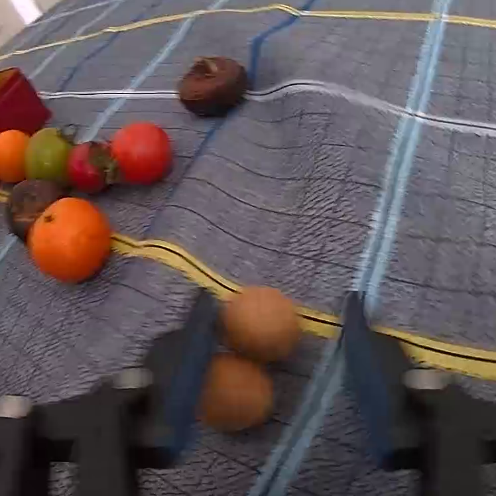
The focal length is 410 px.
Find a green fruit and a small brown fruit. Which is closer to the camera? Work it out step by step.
Green fruit: at (47, 150), depth ≈ 20.2 cm
Small brown fruit: at (260, 323), depth ≈ 10.8 cm
Compare the depths: 10.8 < 20.2
Closer to the camera: small brown fruit
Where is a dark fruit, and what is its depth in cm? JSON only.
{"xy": [32, 194], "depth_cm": 18.6}
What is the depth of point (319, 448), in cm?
10.5
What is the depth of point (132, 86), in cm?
28.6
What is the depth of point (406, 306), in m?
0.127
